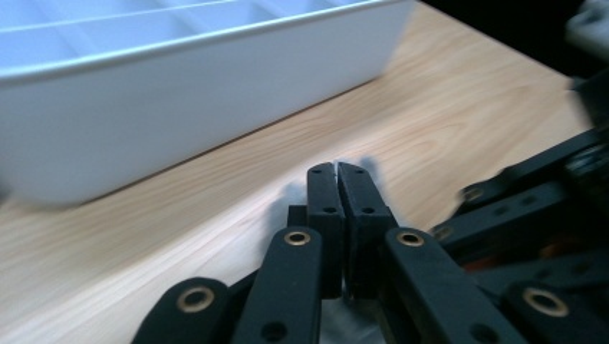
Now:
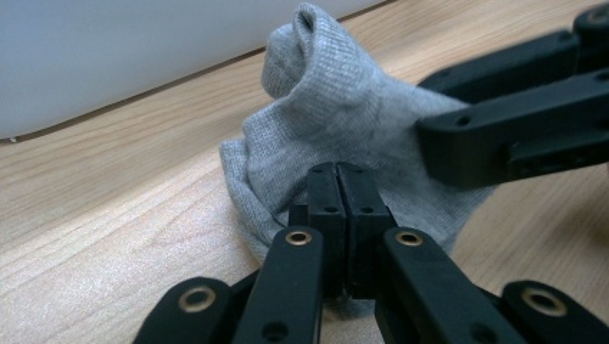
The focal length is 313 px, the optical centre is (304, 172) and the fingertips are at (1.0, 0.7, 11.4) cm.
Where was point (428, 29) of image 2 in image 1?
[393, 108]
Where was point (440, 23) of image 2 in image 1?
[403, 102]
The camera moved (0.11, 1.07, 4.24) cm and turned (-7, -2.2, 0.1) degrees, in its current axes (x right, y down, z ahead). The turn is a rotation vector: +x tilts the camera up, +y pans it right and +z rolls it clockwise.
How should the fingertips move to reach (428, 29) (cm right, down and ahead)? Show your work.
Match in image 1: (393, 108)
Lens distortion: small
Without the rotation = (393, 108) rotated by (7, 2.2, -0.1) degrees = (409, 66)
Parallax in y = 66 − 29 = 37 px
Pixels from centre = 66 − 172 = -106 px
Depth = (focal length × move down − pixels from centre × move ahead) ÷ parallax = (313 × 1.07 − (-106) × 4.24) ÷ 37 = (334.91 − (-449.44)) ÷ 37 = 784.35 ÷ 37 = 21.2 cm
Right of the camera ≈ 8.5 cm
Down from the camera ≈ -9.8 cm
From the fingertips = (right, down, depth) − fingertips = (8.5, -9.8, 21.2) − (1.0, 0.7, 11.4) = (7.5, -10.5, 9.8) cm
Between the fingers? no
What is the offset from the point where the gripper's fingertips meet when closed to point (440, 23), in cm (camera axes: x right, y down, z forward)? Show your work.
Match in image 1: (403, 102)
Lens distortion: small
Without the rotation = (403, 102) rotated by (7, 2.2, -0.1) degrees = (420, 59)
Parallax in y = 59 − 23 = 36 px
Pixels from centre = 59 − 172 = -113 px
Depth = (focal length × move down − pixels from centre × move ahead) ÷ parallax = (313 × 1.07 − (-113) × 4.24) ÷ 36 = (334.91 − (-479.12)) ÷ 36 = 814.03 ÷ 36 = 22.6 cm
Right of the camera ≈ 9.9 cm
Down from the camera ≈ -10.9 cm
From the fingertips = (right, down, depth) − fingertips = (9.9, -10.9, 22.6) − (1.0, 0.7, 11.4) = (8.9, -11.6, 11.2) cm
Between the fingers? no
